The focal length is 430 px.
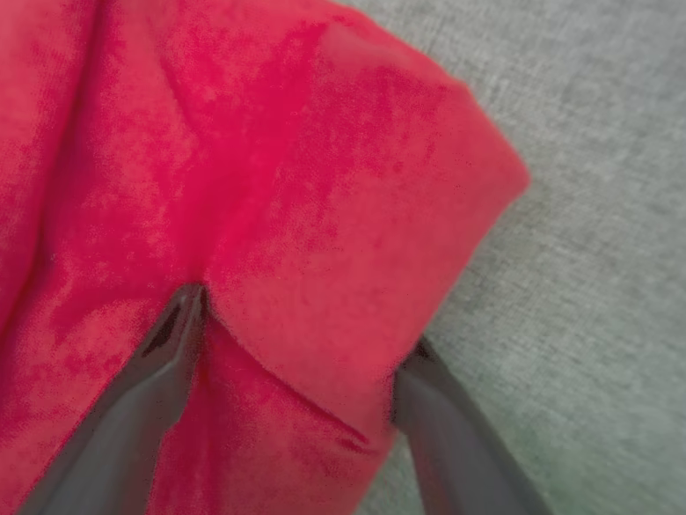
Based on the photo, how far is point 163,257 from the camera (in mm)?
99

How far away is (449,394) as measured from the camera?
0.08 m

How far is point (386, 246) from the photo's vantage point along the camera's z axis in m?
0.08

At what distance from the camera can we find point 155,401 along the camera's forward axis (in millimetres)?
73

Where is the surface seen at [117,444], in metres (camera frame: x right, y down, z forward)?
(-0.035, 0.029, 0.062)

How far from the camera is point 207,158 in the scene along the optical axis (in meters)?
0.10

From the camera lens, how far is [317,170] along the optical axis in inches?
3.41

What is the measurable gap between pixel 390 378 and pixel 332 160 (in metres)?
0.04

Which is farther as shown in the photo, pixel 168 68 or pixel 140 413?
pixel 168 68

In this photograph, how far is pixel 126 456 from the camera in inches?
2.46

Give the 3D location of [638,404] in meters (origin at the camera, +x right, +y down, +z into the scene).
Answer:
(0.054, 0.027, 0.088)

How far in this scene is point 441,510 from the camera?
0.235ft

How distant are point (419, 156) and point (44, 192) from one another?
8.7cm

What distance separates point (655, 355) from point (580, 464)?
2.5 cm

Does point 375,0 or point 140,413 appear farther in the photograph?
point 375,0

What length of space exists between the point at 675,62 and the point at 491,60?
0.03 m

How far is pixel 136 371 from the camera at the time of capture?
0.07 m

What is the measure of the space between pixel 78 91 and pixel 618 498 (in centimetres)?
14.5

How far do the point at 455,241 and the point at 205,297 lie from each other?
0.183 ft

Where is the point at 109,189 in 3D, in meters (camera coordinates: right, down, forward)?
(-0.056, -0.016, 0.097)

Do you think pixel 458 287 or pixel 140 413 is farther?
pixel 458 287
